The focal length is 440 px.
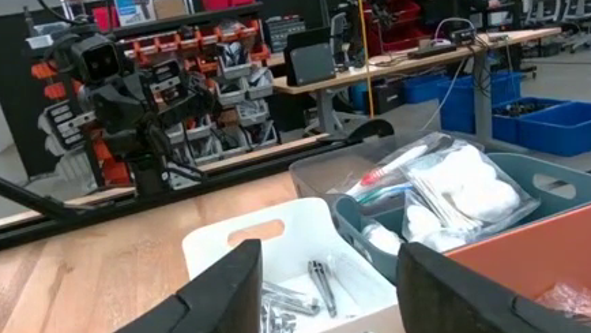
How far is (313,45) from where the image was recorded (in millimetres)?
2673

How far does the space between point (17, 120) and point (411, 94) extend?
3.643 metres

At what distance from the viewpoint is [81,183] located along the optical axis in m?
3.053

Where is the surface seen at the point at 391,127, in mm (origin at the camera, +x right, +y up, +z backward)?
(181, 73, -846)

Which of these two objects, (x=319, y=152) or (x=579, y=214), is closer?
(x=579, y=214)

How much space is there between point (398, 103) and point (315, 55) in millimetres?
1754

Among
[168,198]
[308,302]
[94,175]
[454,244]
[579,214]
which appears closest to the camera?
[579,214]

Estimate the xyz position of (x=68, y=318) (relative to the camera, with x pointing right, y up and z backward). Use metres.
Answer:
(-0.251, -0.168, -0.474)

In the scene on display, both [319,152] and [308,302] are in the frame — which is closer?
[308,302]

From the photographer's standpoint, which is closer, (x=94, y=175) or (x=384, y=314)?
(x=384, y=314)

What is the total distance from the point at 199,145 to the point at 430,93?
84.06 inches

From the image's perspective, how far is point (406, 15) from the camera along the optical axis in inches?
194.98

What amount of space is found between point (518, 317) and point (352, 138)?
80.1 cm

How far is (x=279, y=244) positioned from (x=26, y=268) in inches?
16.82

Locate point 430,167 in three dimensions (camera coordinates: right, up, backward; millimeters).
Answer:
(134, -1, -442)

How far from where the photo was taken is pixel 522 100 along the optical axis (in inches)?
142.99

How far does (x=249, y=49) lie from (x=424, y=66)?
1.105m

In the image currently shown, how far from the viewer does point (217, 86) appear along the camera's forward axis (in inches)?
106.24

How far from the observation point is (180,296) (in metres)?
0.073

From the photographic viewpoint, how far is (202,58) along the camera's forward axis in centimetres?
269.4

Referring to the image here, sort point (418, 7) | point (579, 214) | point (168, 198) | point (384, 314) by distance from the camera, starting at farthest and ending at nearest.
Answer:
point (418, 7), point (168, 198), point (579, 214), point (384, 314)

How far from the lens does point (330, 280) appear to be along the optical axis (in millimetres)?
428

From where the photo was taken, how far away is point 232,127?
9.262 feet
